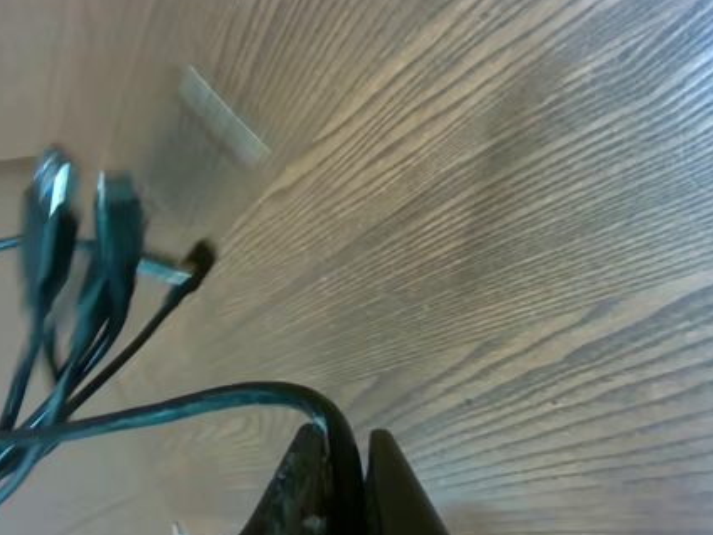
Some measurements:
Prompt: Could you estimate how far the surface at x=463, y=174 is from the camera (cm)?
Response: 28.4 cm.

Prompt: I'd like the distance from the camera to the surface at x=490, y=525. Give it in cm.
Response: 34.6 cm.

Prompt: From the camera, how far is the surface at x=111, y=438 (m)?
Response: 0.946 m.

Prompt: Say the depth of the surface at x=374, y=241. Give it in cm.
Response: 35.0 cm.

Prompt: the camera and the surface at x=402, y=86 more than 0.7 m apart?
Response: No.

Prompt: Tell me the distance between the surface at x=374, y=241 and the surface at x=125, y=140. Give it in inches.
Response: 16.1 in.

